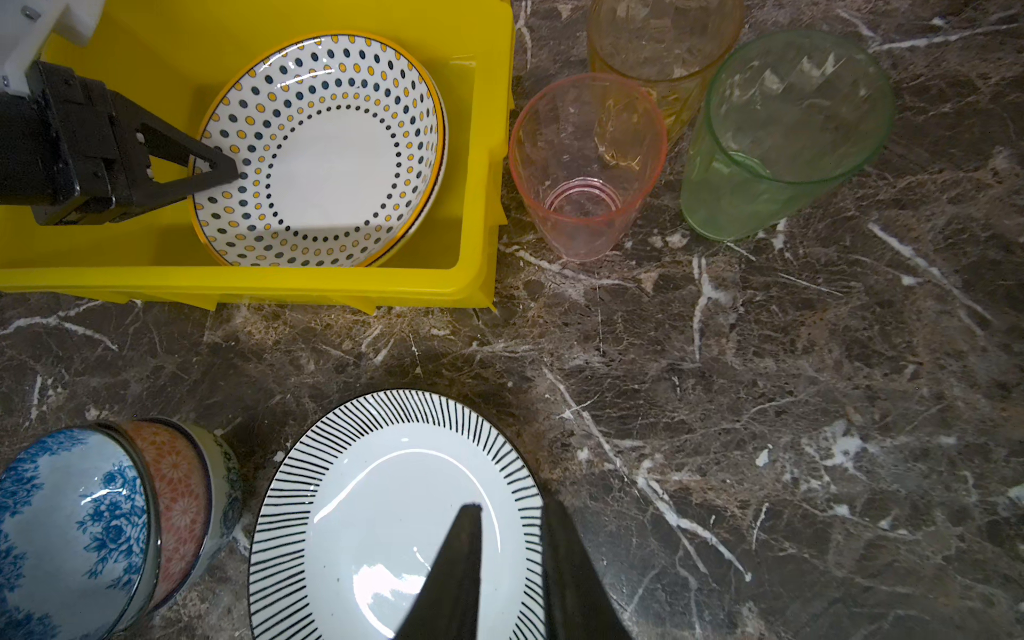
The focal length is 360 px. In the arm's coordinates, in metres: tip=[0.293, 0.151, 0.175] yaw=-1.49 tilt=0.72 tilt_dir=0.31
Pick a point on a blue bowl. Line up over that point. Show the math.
Blue bowl: at (94, 578)
Going straight down, the gripper lands at: (553, 450)
Error right in the image: about -0.297 m
Error up in the image: about -0.073 m
Image right, in the arm's axes = (cos(yaw), sin(yaw)) = (cos(-1.49), sin(-1.49)) = (0.081, -0.997)
Image up, in the arm's axes = (-sin(yaw), cos(yaw)) = (0.997, 0.081)
Move = error right * image right + error up * image up = -0.297 * (0.081, -0.997) + (-0.073) * (0.997, 0.081) = (-0.097, 0.290) m
Target = tip + move = (0.293, 0.151) + (-0.097, 0.290) = (0.196, 0.441) m
Length of the move = sqrt((-0.097)^2 + 0.290^2) = 0.306 m
Lined up already (within 0.02 m)? 0.306 >= 0.02, so no
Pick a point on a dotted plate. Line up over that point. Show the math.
Dotted plate: at (328, 123)
Going straight down, the gripper lands at: (553, 450)
Error right in the image: about -0.181 m
Error up in the image: about 0.248 m
Image right, in the arm's axes = (cos(yaw), sin(yaw)) = (cos(-1.49), sin(-1.49)) = (0.081, -0.997)
Image up, in the arm's axes = (-sin(yaw), cos(yaw)) = (0.997, 0.081)
Move = error right * image right + error up * image up = -0.181 * (0.081, -0.997) + 0.248 * (0.997, 0.081) = (0.233, 0.201) m
Target = tip + move = (0.293, 0.151) + (0.233, 0.201) = (0.526, 0.352) m
Length of the move = sqrt(0.233^2 + 0.201^2) = 0.308 m
Lined up already (within 0.02 m)? 0.308 >= 0.02, so no
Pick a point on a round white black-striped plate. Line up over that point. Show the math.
Round white black-striped plate: at (378, 476)
Going straight down, the gripper lands at: (553, 450)
Error right in the image: about -0.120 m
Error up in the image: about -0.015 m
Image right, in the arm's axes = (cos(yaw), sin(yaw)) = (cos(-1.49), sin(-1.49)) = (0.081, -0.997)
Image up, in the arm's axes = (-sin(yaw), cos(yaw)) = (0.997, 0.081)
Move = error right * image right + error up * image up = -0.120 * (0.081, -0.997) + (-0.015) * (0.997, 0.081) = (-0.025, 0.118) m
Target = tip + move = (0.293, 0.151) + (-0.025, 0.118) = (0.268, 0.269) m
Length of the move = sqrt((-0.025)^2 + 0.118^2) = 0.121 m
Lined up already (within 0.02 m)? 0.121 >= 0.02, so no
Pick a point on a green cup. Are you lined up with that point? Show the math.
Green cup: at (801, 81)
Going straight down, the gripper lands at: (553, 450)
Error right in the image: about 0.149 m
Error up in the image: about 0.192 m
Image right, in the arm's axes = (cos(yaw), sin(yaw)) = (cos(-1.49), sin(-1.49)) = (0.081, -0.997)
Image up, in the arm's axes = (-sin(yaw), cos(yaw)) = (0.997, 0.081)
Move = error right * image right + error up * image up = 0.149 * (0.081, -0.997) + 0.192 * (0.997, 0.081) = (0.203, -0.133) m
Target = tip + move = (0.293, 0.151) + (0.203, -0.133) = (0.496, 0.018) m
Length of the move = sqrt(0.203^2 + (-0.133)^2) = 0.243 m
Lined up (within 0.02 m)? 0.243 >= 0.02, so no
